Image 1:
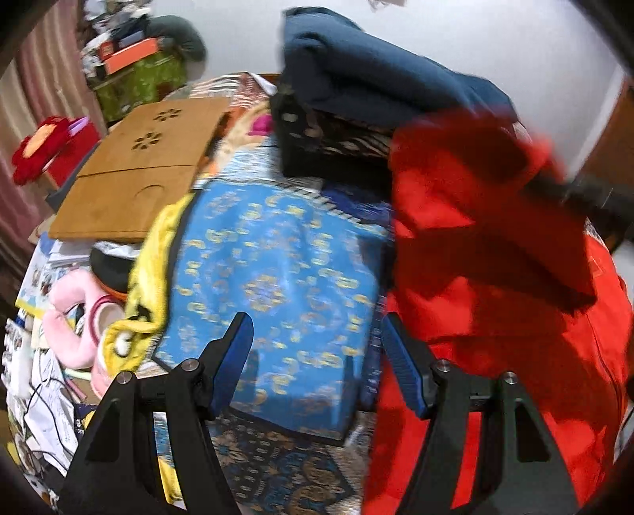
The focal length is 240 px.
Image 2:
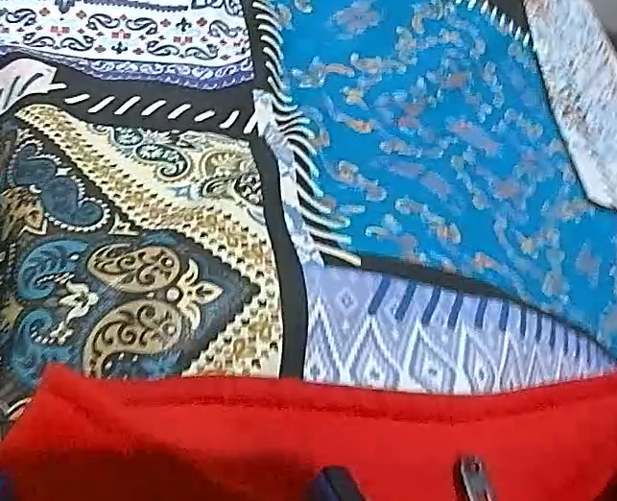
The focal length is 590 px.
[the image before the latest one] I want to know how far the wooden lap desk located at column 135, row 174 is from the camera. 0.354 metres
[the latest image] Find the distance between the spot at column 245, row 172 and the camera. 0.191 metres
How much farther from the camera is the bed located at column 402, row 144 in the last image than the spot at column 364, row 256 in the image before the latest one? 0.046 metres
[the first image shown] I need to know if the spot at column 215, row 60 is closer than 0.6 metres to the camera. no
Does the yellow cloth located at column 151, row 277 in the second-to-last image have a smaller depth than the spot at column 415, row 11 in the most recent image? yes
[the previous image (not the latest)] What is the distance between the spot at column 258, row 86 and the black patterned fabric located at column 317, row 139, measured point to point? 0.712 metres
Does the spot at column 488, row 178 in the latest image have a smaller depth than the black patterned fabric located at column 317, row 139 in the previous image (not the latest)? no
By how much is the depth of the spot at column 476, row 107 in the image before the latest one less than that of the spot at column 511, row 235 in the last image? 0.094 metres
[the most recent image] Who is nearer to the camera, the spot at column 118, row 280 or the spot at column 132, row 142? the spot at column 118, row 280
